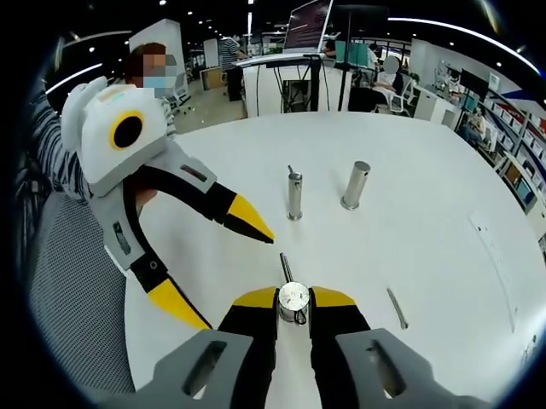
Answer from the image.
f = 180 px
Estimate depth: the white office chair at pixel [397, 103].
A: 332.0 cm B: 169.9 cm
B
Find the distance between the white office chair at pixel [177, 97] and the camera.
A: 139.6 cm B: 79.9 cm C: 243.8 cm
C
